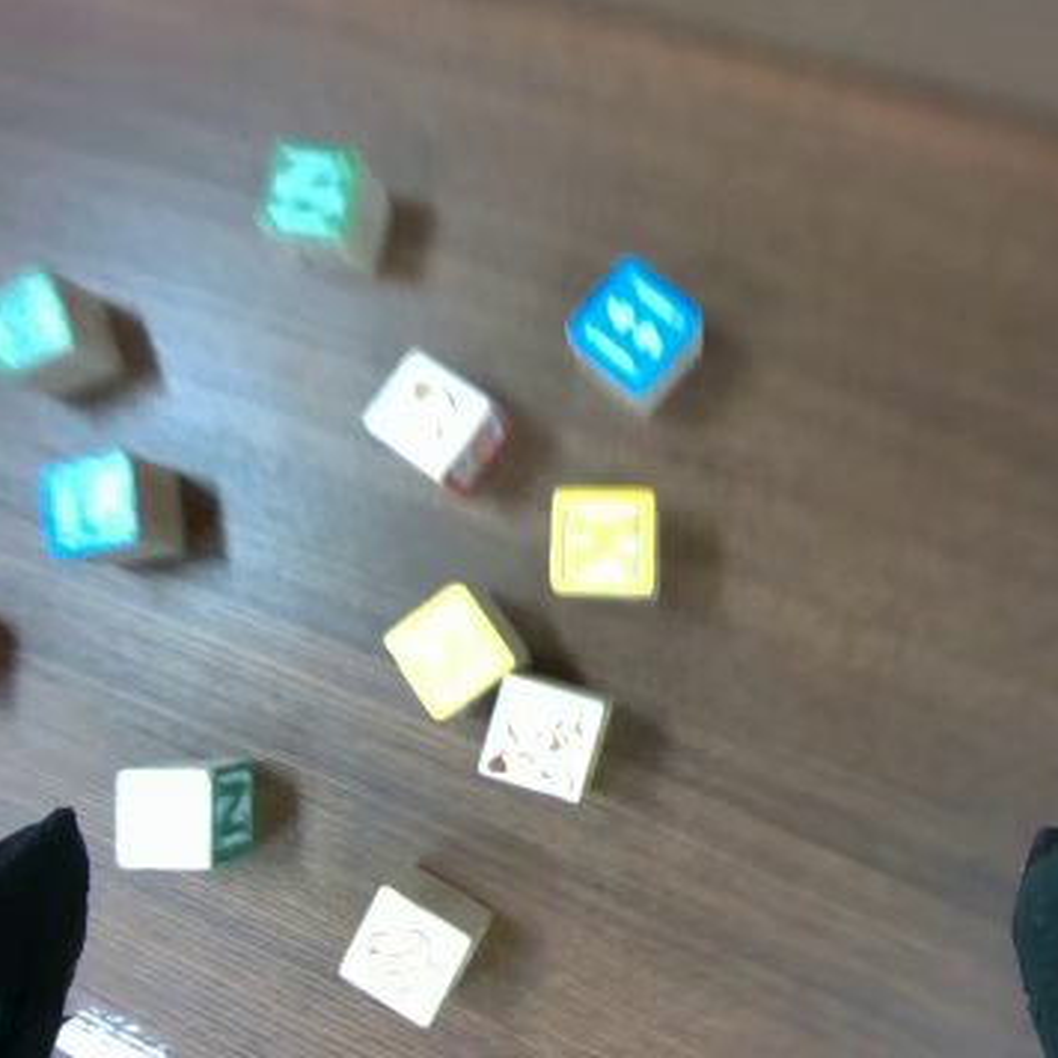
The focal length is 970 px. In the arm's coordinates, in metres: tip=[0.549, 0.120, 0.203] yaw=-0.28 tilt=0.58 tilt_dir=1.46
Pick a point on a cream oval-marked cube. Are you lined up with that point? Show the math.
Cream oval-marked cube: pixel (545, 735)
Spot straight below the gripper: (632, 728)
Offset right in the picture ≈ -0.025 m
Offset up in the picture ≈ -0.001 m
Picture right, in the arm's axes = (cos(yaw), sin(yaw)) = (cos(-0.28), sin(-0.28)) = (0.961, -0.276)
Picture up, in the arm's axes = (-sin(yaw), cos(yaw)) = (0.276, 0.961)
Move = offset right × picture right + offset up × picture up = -0.025 × (0.961, -0.276) + (-0.001) × (0.276, 0.961) = (-0.024, 0.006) m
Target = tip + move = (0.549, 0.120) + (-0.024, 0.006) = (0.525, 0.126) m
Distance to move = √((-0.024)² + 0.006²) = 0.025 m
Lined up (within 0.02 m)? 0.025 ≥ 0.02, so no
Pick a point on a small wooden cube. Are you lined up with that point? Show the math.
Small wooden cube: pixel (426, 922)
Spot straight below the gripper: (632, 728)
Offset right in the picture ≈ -0.059 m
Offset up in the picture ≈ -0.054 m
Picture right, in the arm's axes = (cos(yaw), sin(yaw)) = (cos(-0.28), sin(-0.28)) = (0.961, -0.276)
Picture up, in the arm's axes = (-sin(yaw), cos(yaw)) = (0.276, 0.961)
Move = offset right × picture right + offset up × picture up = -0.059 × (0.961, -0.276) + (-0.054) × (0.276, 0.961) = (-0.072, -0.036) m
Target = tip + move = (0.549, 0.120) + (-0.072, -0.036) = (0.477, 0.084) m
Distance to move = √((-0.072)² + (-0.036)²) = 0.080 m
Lined up (within 0.02 m)? 0.080 ≥ 0.02, so no
